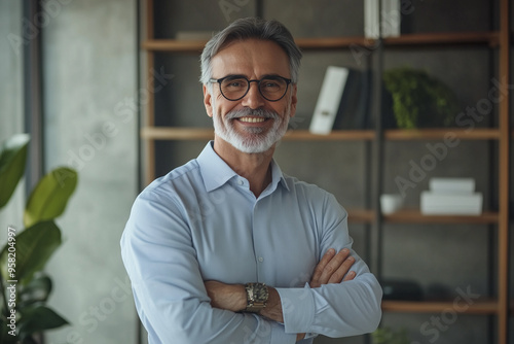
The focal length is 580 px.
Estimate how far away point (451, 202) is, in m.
2.973
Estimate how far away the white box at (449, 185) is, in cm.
297.7
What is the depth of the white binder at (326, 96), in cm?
302.1
